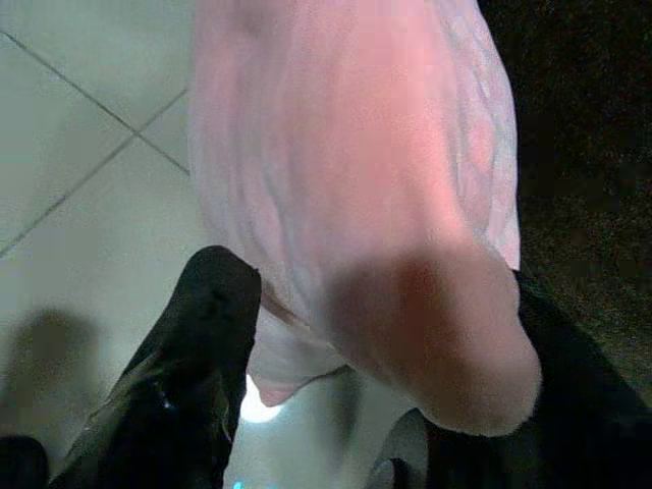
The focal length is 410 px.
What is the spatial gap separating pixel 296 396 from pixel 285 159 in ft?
1.316

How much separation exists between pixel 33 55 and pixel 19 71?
2.7 cm

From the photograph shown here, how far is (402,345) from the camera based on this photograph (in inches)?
2.41

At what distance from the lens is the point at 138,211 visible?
1.520 feet

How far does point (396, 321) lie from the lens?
2.42 inches

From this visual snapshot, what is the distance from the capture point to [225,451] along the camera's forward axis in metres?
0.065

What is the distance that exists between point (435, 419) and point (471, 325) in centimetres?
1.5

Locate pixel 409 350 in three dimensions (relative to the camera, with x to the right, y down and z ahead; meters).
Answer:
(0.012, 0.016, 0.061)

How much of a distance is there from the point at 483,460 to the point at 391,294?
0.091 feet

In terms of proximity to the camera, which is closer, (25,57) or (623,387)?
(623,387)

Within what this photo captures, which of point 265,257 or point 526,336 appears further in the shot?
point 265,257

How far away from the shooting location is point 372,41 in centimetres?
6.6

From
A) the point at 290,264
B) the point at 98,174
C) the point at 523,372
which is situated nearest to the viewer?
the point at 523,372

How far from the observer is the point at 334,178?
0.216 feet

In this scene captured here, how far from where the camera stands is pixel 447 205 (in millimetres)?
61

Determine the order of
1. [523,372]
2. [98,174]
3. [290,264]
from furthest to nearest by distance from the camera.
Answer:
1. [98,174]
2. [290,264]
3. [523,372]

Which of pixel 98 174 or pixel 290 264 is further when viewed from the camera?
pixel 98 174

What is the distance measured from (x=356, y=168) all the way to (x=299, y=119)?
0.015 m

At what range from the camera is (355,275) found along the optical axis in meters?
0.066

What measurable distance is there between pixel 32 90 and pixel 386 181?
1.943 feet

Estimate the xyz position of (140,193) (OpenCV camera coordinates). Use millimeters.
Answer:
(-212, -54, 469)

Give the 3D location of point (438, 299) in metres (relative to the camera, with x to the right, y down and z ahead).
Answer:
(0.016, 0.008, 0.059)

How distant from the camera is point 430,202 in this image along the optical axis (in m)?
0.060
